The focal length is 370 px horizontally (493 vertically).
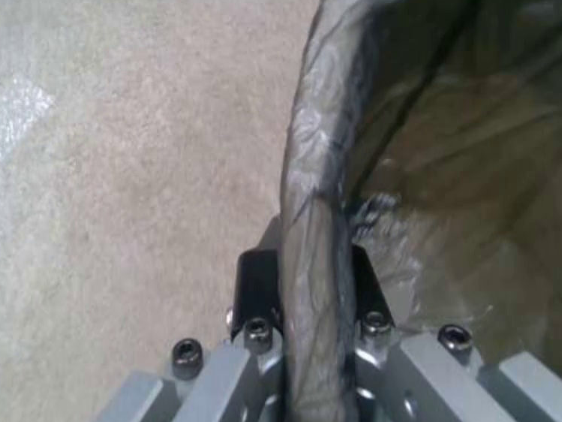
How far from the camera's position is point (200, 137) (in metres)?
0.37

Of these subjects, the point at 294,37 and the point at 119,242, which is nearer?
the point at 119,242

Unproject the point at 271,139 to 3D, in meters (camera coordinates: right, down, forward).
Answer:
(-0.010, -0.057, 0.394)

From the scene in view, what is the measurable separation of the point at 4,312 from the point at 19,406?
5.8cm

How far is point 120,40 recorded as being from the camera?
1.280 ft

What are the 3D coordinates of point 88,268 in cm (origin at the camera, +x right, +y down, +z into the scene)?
(-16.7, 3.7, 30.9)

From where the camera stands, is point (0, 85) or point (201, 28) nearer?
point (0, 85)

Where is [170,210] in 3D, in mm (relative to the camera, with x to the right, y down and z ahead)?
(-104, 0, 342)

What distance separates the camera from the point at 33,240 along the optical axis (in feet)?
1.00

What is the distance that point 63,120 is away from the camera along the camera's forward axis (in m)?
0.35

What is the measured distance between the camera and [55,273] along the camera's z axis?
0.989 feet

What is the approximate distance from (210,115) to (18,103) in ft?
0.60

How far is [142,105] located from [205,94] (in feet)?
0.21

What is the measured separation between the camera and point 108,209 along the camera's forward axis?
32.9cm

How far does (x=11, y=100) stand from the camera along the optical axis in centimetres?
34.0

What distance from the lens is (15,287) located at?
290mm

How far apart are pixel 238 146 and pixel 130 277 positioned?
14.4cm

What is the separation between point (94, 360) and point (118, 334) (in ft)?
0.08

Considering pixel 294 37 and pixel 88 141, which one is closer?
pixel 88 141

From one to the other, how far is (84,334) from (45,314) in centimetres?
3.4

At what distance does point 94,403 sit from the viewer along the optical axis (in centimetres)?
27.8
